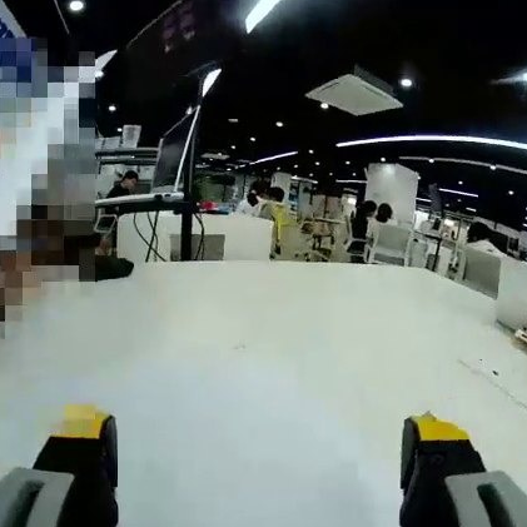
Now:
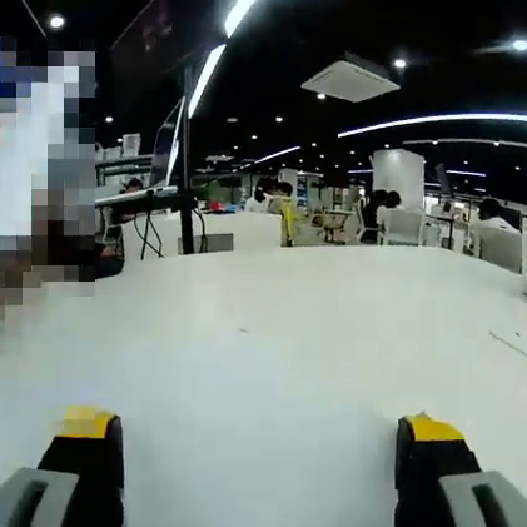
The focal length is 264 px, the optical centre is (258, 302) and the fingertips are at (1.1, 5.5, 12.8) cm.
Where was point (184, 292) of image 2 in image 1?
[185, 301]
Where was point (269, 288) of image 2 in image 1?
[270, 304]
